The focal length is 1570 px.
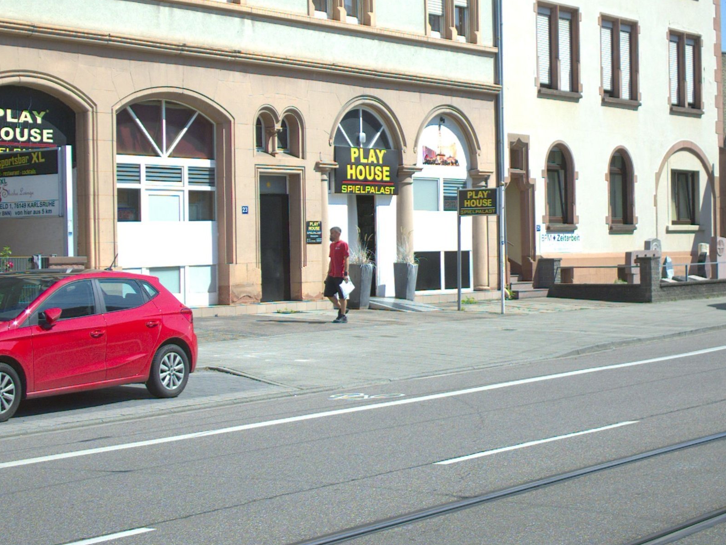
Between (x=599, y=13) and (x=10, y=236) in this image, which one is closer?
(x=10, y=236)

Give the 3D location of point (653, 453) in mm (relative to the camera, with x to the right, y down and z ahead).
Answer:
(2192, 1358, 11882)

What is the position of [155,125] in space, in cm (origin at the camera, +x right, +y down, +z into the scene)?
(-372, -261, 2810)

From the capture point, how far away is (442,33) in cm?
3432

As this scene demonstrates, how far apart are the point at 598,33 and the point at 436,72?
7.42 m

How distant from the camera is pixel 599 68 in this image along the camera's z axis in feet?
131

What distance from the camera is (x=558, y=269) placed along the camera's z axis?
37.8 m

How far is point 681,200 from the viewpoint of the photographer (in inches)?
1714

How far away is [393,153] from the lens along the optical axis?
33.0 m

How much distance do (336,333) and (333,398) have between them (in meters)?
8.27

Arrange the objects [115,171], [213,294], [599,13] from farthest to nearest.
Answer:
1. [599,13]
2. [213,294]
3. [115,171]

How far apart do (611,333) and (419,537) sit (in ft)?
64.1

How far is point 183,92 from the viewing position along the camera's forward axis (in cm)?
2803

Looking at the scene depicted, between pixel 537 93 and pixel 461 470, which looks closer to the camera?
pixel 461 470

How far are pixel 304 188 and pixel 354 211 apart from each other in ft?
5.42

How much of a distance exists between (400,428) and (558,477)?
3.94m

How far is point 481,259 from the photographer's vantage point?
3581 cm

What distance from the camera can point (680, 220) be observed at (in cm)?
4348

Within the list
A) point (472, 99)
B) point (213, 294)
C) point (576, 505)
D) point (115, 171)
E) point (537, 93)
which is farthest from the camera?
point (537, 93)

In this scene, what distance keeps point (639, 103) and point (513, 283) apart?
38.8 ft

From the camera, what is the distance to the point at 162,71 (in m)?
27.6

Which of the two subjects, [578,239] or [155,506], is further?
[578,239]

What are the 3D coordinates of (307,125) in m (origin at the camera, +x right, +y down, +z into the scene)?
(-1.10, -2.87, 30.88)
